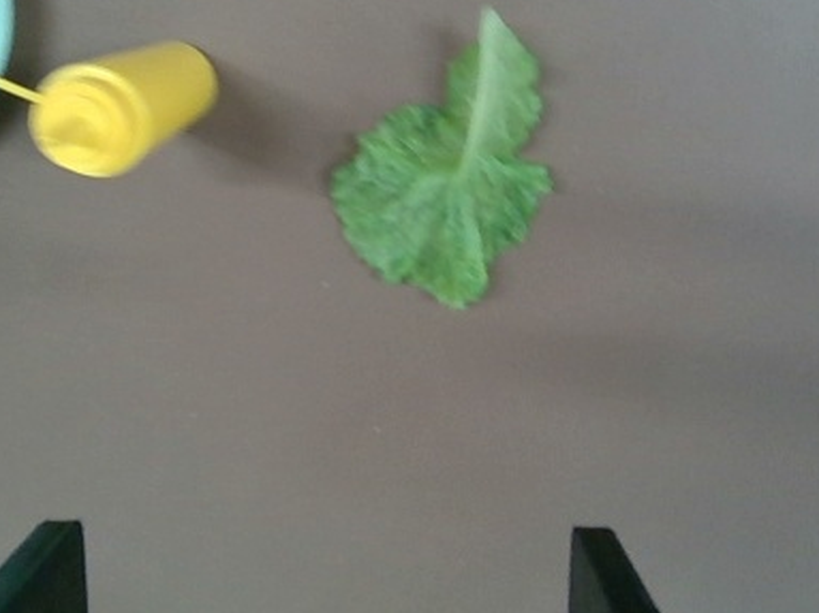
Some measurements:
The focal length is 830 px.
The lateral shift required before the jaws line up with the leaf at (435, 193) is 1.6in right.
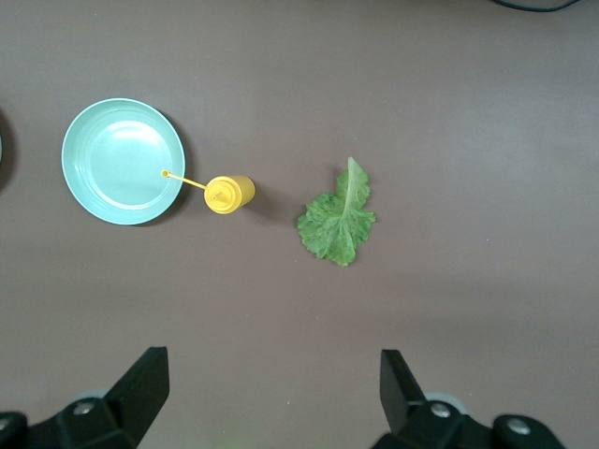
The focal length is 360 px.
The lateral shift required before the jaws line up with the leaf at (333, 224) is 2.6in right.
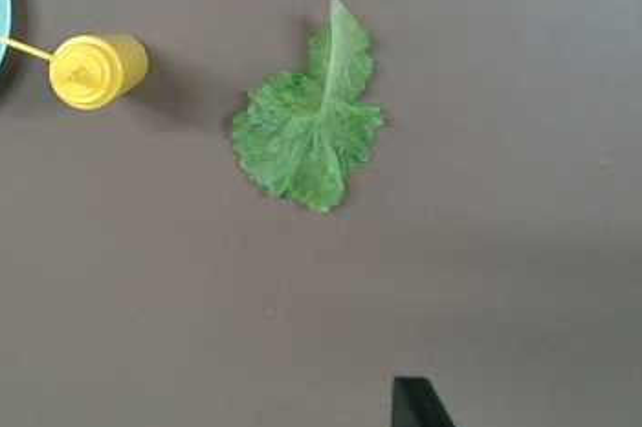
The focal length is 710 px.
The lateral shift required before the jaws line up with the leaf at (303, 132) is 2.7in right.
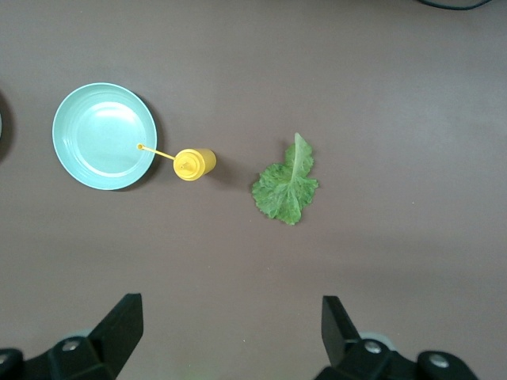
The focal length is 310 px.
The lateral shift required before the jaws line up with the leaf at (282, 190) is 2.6in right.
